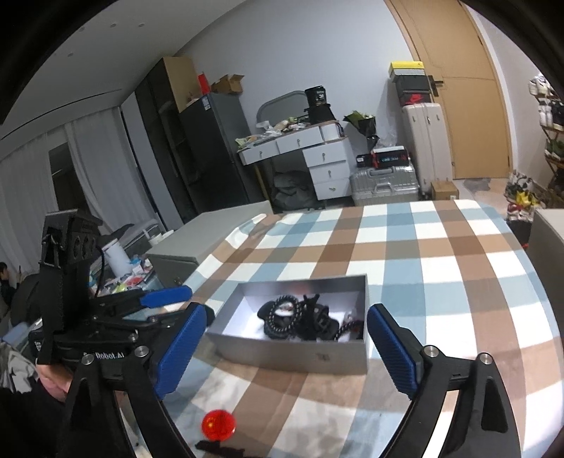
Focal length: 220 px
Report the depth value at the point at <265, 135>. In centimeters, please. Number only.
175.4
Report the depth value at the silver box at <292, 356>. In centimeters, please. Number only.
20.1
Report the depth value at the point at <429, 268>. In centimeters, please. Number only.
28.8
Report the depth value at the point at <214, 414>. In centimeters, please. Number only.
18.0
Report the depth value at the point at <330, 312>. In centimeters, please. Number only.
28.5
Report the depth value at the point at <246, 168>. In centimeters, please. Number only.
206.9
